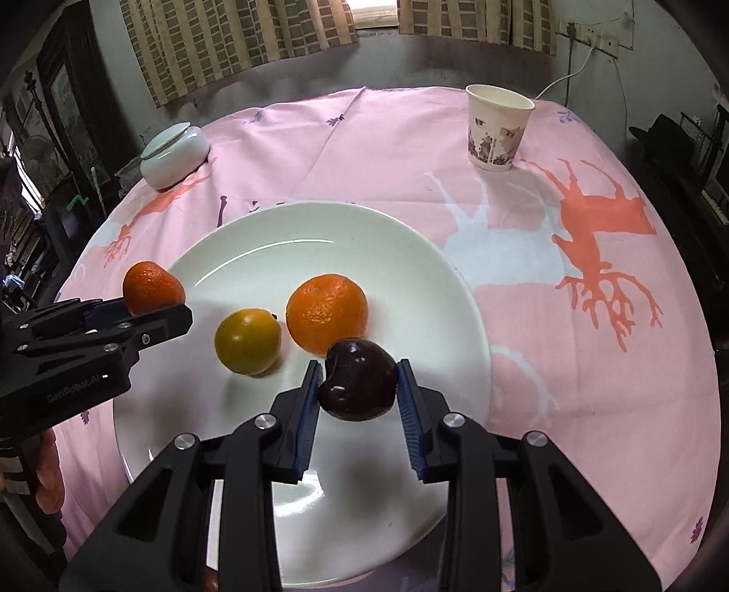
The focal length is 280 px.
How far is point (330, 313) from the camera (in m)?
0.14
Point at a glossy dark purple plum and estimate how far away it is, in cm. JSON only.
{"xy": [358, 389], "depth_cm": 10.3}
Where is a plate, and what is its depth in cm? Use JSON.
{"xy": [360, 508], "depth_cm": 11.4}
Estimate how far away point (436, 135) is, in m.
0.30
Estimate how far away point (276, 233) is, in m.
0.21
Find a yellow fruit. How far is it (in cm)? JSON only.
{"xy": [249, 338], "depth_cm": 14.3}
